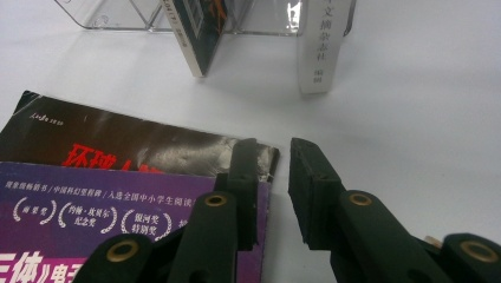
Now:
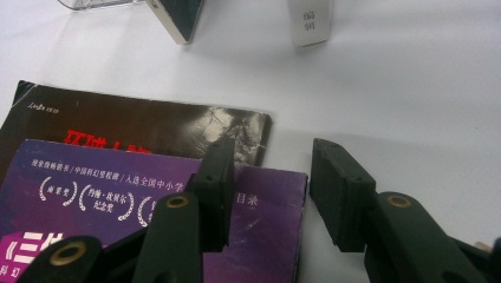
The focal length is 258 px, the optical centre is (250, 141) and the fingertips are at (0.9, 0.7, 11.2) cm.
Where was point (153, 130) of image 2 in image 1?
[166, 152]
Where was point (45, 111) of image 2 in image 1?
[48, 122]
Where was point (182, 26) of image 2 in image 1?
[201, 61]
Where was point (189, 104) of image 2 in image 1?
[204, 132]
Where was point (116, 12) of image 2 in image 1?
[130, 37]
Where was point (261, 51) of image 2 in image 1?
[271, 92]
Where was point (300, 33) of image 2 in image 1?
[308, 84]
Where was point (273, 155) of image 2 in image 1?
[279, 185]
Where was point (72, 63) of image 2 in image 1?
[81, 78]
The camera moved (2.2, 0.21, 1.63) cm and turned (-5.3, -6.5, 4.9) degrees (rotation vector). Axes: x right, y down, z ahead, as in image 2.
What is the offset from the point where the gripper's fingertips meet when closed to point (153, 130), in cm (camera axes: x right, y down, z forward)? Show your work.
In image 1: (166, 152)
Lens distortion: small
Without the rotation = (166, 152) rotated by (5.3, 6.5, -4.9) degrees = (198, 134)
Disparity in x = 198 − 153 = 45 px
Pixels from centre = 198 − 250 = -52 px
Depth = (focal length × move right − pixels from centre × move ahead) ÷ disparity = (258 × 2.2 − (-52) × 1.63) ÷ 45 = (567.6 − (-84.76)) ÷ 45 = 652.36 ÷ 45 = 14.5 cm
Right of the camera = (x − centre x) × depth ÷ focal length = (153 − 250) × 14.5 ÷ 258 = -5.5 cm
Down from the camera = (y − centre y) × depth ÷ focal length = (130 − 141) × 14.5 ÷ 258 = -0.6 cm
Offset = (right, down, depth) − fingertips = (-5.5, -0.6, 14.5) − (0.9, 0.7, 11.2) = (-6.4, -1.3, 3.3) cm
Between the fingers? no
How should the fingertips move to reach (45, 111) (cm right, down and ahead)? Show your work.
In image 1: (48, 122)
Lens distortion: small
Without the rotation = (48, 122) rotated by (5.3, 6.5, -4.9) degrees = (88, 115)
Disparity in x = 88 − 45 = 43 px
Pixels from centre = 88 − 250 = -162 px
Depth = (focal length × move right − pixels from centre × move ahead) ÷ disparity = (258 × 2.2 − (-162) × 1.63) ÷ 43 = (567.6 − (-264.06)) ÷ 43 = 831.66 ÷ 43 = 19.3 cm
Right of the camera ≈ -15.5 cm
Down from the camera ≈ -2.3 cm
Offset = (right, down, depth) − fingertips = (-15.5, -2.3, 19.3) − (0.9, 0.7, 11.2) = (-16.4, -3.0, 8.1) cm
Between the fingers? no
